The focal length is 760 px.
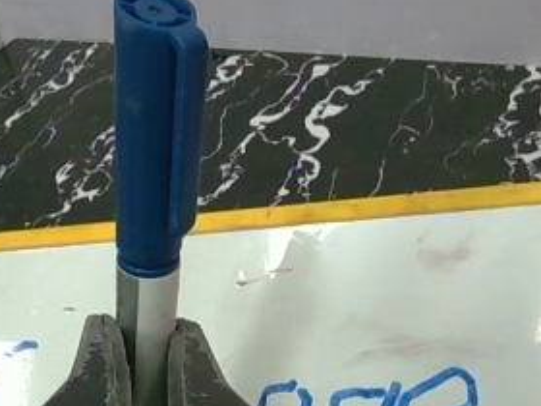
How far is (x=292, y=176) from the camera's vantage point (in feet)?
1.64

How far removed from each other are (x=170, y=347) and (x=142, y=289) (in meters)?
0.01

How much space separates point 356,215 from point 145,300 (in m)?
0.09

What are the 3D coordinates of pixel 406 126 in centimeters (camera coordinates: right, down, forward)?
(8.9, -5.0, 52.6)

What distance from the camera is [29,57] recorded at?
0.72m

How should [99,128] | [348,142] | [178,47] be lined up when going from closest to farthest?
[178,47] < [348,142] < [99,128]

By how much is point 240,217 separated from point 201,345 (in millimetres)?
83

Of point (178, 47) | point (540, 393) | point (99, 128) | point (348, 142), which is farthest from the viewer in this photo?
point (99, 128)

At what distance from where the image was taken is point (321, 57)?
24.54 inches

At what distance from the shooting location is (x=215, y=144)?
54.7 centimetres

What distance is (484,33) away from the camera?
0.57 m

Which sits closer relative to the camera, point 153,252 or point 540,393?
point 153,252

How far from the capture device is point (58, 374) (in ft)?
0.67

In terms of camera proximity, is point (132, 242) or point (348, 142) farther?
point (348, 142)

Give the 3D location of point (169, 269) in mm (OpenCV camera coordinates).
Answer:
(-17, 11, 122)

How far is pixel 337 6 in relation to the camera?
600 millimetres

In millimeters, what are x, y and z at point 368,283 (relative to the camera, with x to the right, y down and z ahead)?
(24, 21, 199)

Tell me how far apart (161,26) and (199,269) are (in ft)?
0.36

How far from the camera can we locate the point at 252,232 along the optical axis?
205mm

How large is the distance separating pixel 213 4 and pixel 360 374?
0.50m

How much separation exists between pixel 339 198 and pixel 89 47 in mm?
349

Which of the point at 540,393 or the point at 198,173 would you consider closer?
the point at 198,173

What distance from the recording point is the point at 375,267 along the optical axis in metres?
0.20
